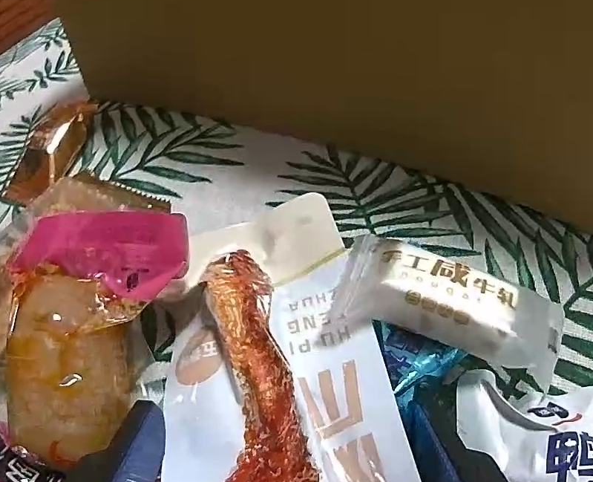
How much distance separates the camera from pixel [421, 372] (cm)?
It's 10.4cm away.
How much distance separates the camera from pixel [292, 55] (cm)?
It's 17.6cm away.
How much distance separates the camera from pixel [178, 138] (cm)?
It's 21.8cm away.
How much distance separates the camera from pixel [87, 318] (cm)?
It's 11.0cm away.
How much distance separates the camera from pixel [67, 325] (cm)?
It's 10.6cm away.
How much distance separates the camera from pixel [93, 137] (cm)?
It's 22.9cm away.
